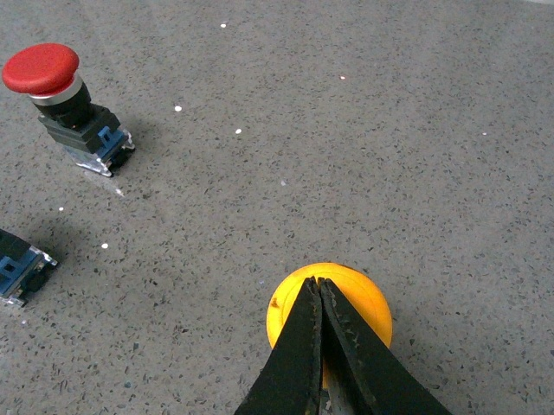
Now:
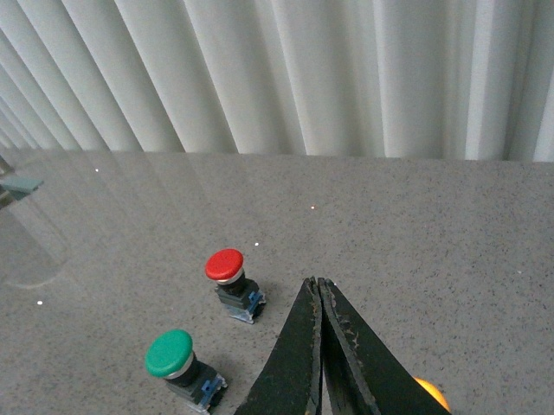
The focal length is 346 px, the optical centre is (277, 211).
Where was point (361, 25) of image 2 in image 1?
out of view
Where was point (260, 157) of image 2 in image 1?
out of view
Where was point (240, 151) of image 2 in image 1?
out of view
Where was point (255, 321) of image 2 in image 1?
[115, 173]
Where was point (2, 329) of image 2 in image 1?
out of view
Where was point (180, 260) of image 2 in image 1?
hidden
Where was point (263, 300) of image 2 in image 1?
[130, 144]
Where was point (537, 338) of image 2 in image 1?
[494, 215]
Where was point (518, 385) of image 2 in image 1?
[462, 271]
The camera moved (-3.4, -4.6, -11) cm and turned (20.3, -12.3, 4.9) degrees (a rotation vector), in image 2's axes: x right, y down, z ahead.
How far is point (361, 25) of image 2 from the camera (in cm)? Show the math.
Same point in image 1: out of view, so can't triangulate
Estimated depth ~ 47.5 cm
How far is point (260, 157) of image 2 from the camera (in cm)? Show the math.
Same point in image 1: out of view, so can't triangulate
Estimated depth ~ 65.1 cm
